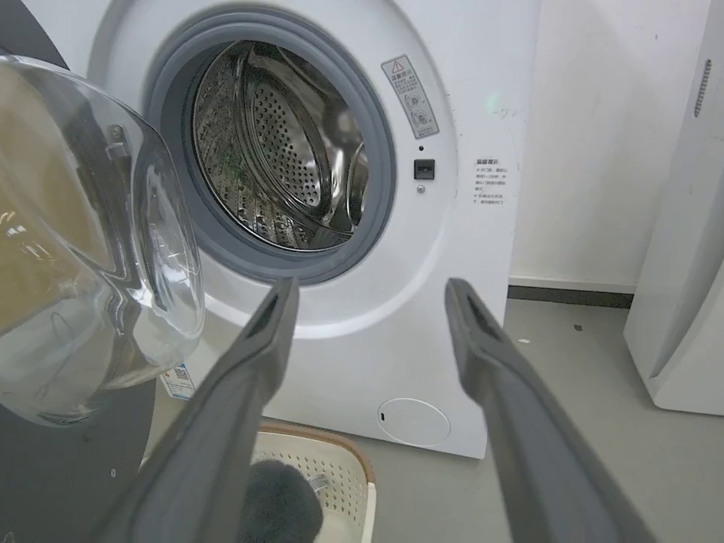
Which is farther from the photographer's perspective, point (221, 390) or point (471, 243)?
point (471, 243)

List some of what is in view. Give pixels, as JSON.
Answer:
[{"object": "clear glass bowl", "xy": [35, 227]}]

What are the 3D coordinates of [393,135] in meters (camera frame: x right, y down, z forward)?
(0.033, -0.145, 0.392)

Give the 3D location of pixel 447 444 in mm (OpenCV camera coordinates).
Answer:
(135, 274, 583)

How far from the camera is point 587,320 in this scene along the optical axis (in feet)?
2.940

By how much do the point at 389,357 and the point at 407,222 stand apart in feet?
0.660

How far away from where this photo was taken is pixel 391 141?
0.399 meters

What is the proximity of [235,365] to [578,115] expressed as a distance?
873 mm

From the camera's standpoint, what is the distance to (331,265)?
1.616 feet

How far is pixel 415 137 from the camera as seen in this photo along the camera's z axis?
1.267ft

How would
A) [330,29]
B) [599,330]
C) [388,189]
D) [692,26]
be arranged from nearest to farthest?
[330,29], [388,189], [692,26], [599,330]

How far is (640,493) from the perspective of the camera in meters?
0.533

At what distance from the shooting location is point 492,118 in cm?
33.9

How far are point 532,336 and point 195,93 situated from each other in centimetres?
82.5

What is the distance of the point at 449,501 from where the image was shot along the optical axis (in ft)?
1.828

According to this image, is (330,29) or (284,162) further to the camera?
(284,162)

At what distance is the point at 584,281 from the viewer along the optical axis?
89.5 centimetres

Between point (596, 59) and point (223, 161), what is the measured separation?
763 mm
